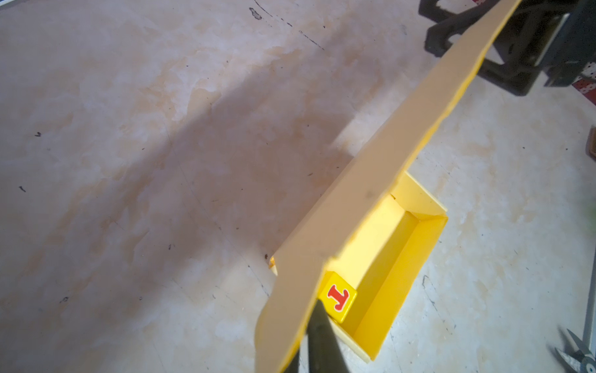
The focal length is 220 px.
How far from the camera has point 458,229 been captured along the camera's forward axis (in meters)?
0.262

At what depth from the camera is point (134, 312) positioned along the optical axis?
182 mm

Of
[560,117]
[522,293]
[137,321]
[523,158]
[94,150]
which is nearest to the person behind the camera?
[137,321]

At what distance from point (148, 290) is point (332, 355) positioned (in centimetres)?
18.5

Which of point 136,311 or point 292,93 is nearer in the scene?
point 136,311

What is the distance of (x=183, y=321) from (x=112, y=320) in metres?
0.052

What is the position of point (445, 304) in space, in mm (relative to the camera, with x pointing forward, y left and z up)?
(232, -159, -118)

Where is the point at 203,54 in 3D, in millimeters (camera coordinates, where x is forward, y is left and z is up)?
(265, 111, 146)

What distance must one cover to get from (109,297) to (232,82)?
22.5 cm

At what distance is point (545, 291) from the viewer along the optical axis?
26.1 centimetres

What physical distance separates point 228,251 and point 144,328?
81 millimetres

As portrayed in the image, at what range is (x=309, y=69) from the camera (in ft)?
0.947

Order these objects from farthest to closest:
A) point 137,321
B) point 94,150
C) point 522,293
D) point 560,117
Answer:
point 560,117 > point 522,293 > point 94,150 > point 137,321

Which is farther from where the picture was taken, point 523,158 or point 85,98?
point 523,158

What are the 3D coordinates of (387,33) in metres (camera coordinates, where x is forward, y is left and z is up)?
(0.339, -0.139, 0.221)

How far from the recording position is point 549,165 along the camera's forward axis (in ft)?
1.073

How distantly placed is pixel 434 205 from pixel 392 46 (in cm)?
24.4

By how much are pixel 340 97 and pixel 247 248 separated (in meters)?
0.205

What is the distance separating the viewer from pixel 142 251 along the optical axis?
7.67 inches

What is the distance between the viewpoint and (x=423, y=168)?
0.913 ft

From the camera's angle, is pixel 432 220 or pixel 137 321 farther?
pixel 432 220

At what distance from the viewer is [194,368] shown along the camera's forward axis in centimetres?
17.8

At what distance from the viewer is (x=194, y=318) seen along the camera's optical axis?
18.7 centimetres
